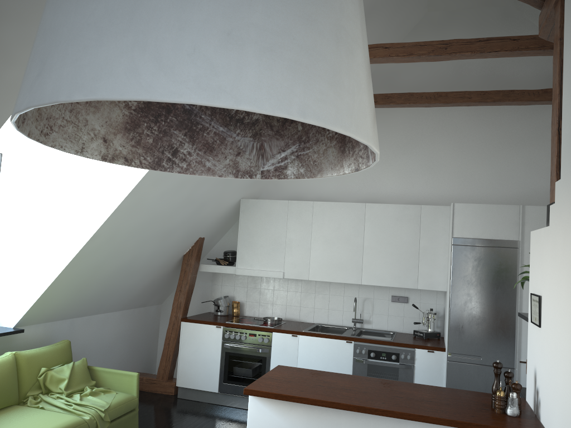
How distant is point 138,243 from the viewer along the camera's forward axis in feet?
15.9

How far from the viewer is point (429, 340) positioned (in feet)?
17.3

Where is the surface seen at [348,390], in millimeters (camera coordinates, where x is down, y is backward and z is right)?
(1113, -3109, 398)

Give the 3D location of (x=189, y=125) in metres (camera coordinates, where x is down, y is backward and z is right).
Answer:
(-0.24, -1.32, -0.26)

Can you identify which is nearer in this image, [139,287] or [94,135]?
[94,135]

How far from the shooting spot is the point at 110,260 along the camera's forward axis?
15.3 feet

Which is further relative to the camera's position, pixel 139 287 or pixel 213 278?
pixel 213 278

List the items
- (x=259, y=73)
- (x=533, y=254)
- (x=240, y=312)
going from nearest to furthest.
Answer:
(x=259, y=73), (x=533, y=254), (x=240, y=312)

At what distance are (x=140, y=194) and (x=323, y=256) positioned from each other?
7.45 feet

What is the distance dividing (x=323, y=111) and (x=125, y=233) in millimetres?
4080

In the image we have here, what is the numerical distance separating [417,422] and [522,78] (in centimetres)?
439

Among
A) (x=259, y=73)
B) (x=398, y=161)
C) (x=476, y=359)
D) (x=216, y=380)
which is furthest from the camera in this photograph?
(x=398, y=161)

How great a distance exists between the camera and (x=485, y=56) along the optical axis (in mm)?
4130

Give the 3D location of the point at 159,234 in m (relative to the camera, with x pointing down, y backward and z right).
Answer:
(0.21, -5.05, -1.28)

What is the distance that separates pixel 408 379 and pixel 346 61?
4701 millimetres

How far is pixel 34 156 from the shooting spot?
4.38 metres

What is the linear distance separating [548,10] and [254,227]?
3.73 meters

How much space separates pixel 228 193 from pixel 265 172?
429 centimetres

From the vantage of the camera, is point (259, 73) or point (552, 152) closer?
point (259, 73)

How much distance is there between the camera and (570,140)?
238 centimetres

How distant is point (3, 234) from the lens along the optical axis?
4373mm

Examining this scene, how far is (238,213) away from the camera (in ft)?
20.5

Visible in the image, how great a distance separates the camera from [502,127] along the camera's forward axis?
5.63m
